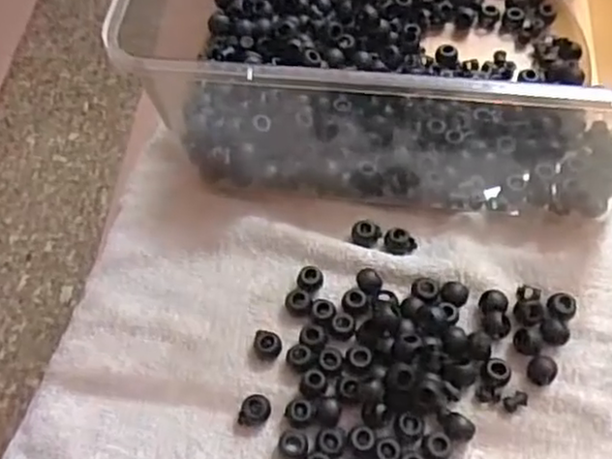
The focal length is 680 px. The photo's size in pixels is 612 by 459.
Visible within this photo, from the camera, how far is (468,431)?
35.9 cm

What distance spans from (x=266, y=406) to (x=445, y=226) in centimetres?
15.5

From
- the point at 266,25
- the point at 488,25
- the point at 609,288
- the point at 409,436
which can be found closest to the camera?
the point at 409,436

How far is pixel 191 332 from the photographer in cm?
39.6

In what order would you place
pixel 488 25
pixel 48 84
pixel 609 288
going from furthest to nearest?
1. pixel 48 84
2. pixel 488 25
3. pixel 609 288

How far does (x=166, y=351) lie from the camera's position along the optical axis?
390 millimetres

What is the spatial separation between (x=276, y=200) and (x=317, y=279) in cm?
6.6

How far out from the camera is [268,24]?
45.5 centimetres

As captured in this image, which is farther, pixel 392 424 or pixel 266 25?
pixel 266 25

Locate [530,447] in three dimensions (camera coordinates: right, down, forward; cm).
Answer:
(11.5, 11.3, 36.5)

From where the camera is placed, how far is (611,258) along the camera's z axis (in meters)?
0.417

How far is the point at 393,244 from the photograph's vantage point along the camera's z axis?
0.422 m

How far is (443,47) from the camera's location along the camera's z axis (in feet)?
1.589

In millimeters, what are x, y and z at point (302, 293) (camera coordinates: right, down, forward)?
(-2, 37, 395)

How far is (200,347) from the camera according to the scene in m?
0.391

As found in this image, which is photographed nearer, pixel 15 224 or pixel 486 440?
pixel 486 440

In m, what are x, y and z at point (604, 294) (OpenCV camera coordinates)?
(0.171, 0.037, 0.406)

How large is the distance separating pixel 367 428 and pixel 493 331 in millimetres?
90

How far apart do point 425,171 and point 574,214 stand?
0.091m

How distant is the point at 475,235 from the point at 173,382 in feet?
0.653

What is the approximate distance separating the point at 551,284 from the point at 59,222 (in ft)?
2.666

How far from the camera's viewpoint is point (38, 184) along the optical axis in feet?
3.463

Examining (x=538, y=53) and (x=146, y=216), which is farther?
(x=538, y=53)
